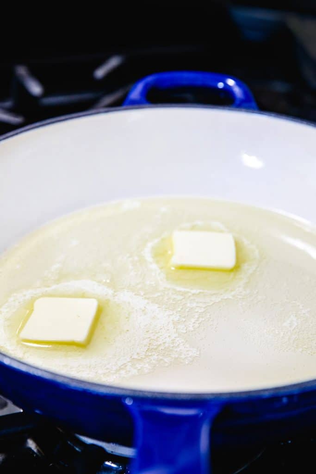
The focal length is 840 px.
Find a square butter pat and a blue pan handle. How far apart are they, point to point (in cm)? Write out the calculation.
Square butter pat: at (61, 321), depth ≈ 44.9 cm
Blue pan handle: at (192, 81), depth ≈ 59.5 cm
Gap in the image plane ≈ 17.2 cm
Depth gap = 59.5 − 44.9 = 14.6 cm
Distance = √(gap in the image plane² + depth gap²) = √(17.2² + 14.6²) = 22.6 cm
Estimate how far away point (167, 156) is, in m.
0.60
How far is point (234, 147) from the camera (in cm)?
60.0
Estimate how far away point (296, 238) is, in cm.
54.6
